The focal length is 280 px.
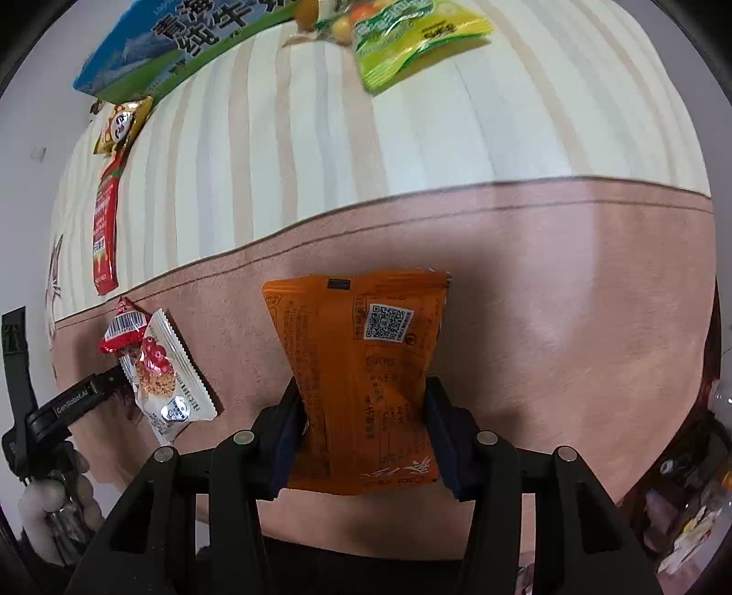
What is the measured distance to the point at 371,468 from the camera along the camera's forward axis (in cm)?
9.6

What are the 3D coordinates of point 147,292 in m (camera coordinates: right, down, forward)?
(-0.155, -0.013, 0.163)

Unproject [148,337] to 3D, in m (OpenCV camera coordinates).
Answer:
(-0.154, 0.020, 0.161)

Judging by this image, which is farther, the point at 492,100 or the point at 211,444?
the point at 211,444

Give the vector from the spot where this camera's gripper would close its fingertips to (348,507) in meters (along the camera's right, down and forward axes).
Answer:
(-0.009, 0.085, 0.014)

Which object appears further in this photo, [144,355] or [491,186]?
[144,355]

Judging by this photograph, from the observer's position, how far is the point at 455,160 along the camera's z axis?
10.0 cm

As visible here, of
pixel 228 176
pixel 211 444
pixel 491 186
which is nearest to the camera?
pixel 491 186

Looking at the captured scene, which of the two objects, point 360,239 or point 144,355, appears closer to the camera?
point 360,239

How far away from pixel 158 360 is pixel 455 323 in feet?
0.62

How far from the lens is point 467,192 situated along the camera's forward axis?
10.1cm

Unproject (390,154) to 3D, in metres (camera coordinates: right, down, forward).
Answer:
(0.012, -0.065, 0.106)

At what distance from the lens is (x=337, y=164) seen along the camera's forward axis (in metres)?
0.11

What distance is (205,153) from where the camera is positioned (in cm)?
13.4

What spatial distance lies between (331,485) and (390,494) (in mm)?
56

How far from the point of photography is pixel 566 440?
0.10 metres

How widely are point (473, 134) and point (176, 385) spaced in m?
0.22

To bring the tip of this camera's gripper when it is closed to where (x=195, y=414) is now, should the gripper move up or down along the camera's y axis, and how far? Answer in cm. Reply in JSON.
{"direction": "down", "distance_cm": 3.3}

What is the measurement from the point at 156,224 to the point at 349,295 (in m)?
0.16

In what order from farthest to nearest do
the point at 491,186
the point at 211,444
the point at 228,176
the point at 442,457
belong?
the point at 211,444
the point at 228,176
the point at 491,186
the point at 442,457

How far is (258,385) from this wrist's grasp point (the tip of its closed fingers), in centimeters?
5.7

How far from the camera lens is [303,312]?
88mm

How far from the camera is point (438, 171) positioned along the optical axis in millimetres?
103

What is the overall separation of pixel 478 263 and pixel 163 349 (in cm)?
19.4

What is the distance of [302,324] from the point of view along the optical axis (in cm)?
8.8

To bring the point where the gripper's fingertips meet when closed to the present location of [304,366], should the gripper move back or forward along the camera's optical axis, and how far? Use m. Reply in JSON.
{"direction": "back", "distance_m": 0.040}

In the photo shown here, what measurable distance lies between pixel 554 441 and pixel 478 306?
0.08 m
